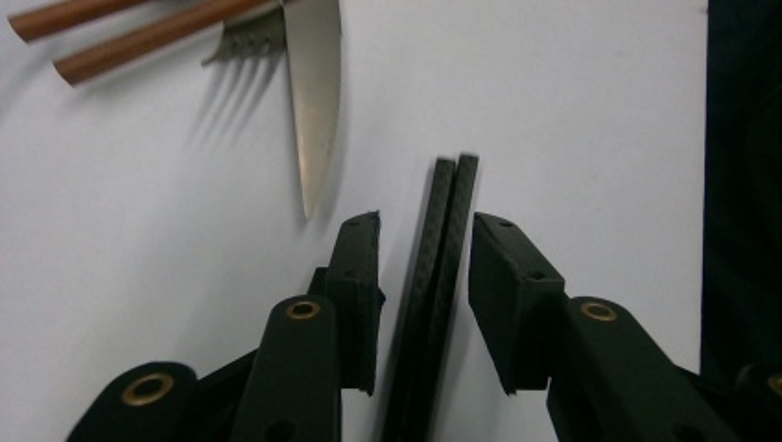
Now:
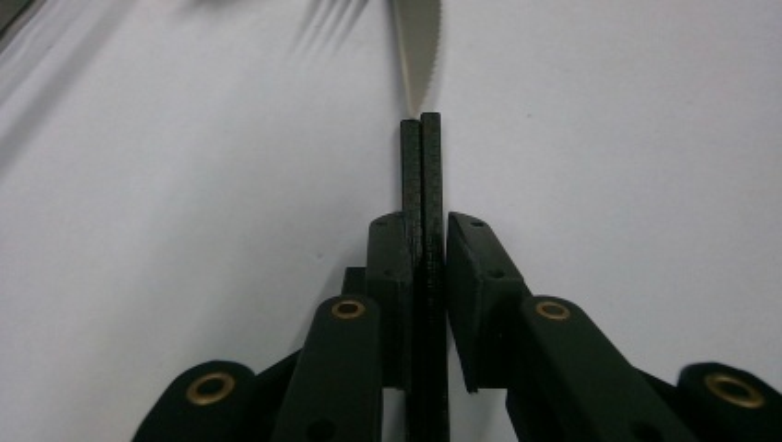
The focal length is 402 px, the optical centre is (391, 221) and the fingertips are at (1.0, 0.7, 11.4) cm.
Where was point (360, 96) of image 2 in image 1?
[261, 186]
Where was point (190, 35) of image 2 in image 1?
[81, 132]
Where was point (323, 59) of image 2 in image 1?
[221, 150]
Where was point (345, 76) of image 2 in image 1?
[244, 168]
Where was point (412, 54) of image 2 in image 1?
[308, 144]
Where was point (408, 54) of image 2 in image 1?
[304, 143]
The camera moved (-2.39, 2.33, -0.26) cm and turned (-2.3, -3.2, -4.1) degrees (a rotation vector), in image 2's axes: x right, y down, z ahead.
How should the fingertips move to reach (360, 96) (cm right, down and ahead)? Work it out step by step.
In image 1: (261, 186)
Lens distortion: small
With the camera's turn undone = (261, 186) rotated by (2.3, 3.2, 4.1) degrees = (288, 162)
Disparity in x = 288 - 360 = -72 px
Pixels from centre = 288 - 391 = -103 px
Depth = (focal length × move right - pixels from centre × move ahead) / disparity = (402 × (-2.39) - (-103) × (-0.26)) / (-72) = (-960.78 - 26.78) / (-72) = -987.56 / (-72) = 13.7 cm
Right of the camera = (x - centre x) × depth / focal length = (360 - 391) × 13.7 / 402 = -1.1 cm
Down from the camera = (y - centre y) × depth / focal length = (96 - 221) × 13.7 / 402 = -4.3 cm
From the fingertips = (right, down, depth) - fingertips = (-1.1, -4.3, 13.7) - (1.0, 0.7, 11.4) = (-2.1, -5.0, 2.3) cm
Between the fingers? no
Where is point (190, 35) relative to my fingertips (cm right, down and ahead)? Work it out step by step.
In image 1: (81, 132)
Lens distortion: small
With the camera's turn undone = (81, 132) rotated by (2.3, 3.2, 4.1) degrees = (120, 98)
Disparity in x = 120 - 190 = -70 px
Pixels from centre = 120 - 391 = -271 px
Depth = (focal length × move right - pixels from centre × move ahead) / disparity = (402 × (-2.39) - (-271) × (-0.26)) / (-70) = (-960.78 - 70.46) / (-70) = -1031.24 / (-70) = 14.7 cm
Right of the camera = (x - centre x) × depth / focal length = (190 - 391) × 14.7 / 402 = -7.3 cm
Down from the camera = (y - centre y) × depth / focal length = (35 - 221) × 14.7 / 402 = -6.8 cm
From the fingertips = (right, down, depth) - fingertips = (-7.3, -6.8, 14.7) - (1.0, 0.7, 11.4) = (-8.3, -7.5, 3.3) cm
Between the fingers? no
